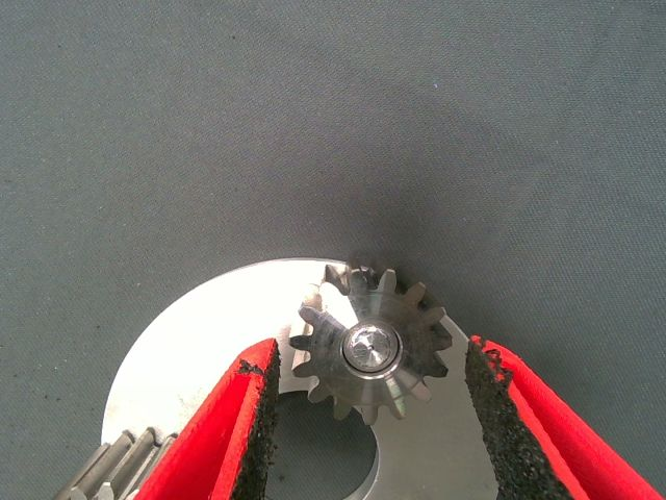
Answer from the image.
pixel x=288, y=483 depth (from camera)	0.142 metres
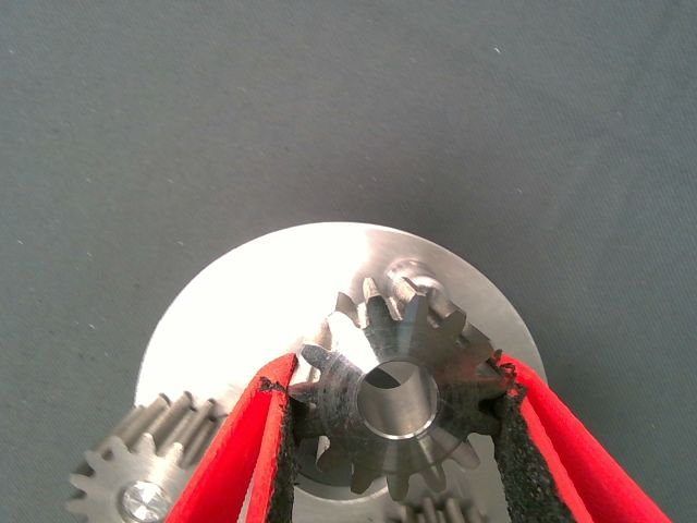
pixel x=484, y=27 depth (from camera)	0.131 metres
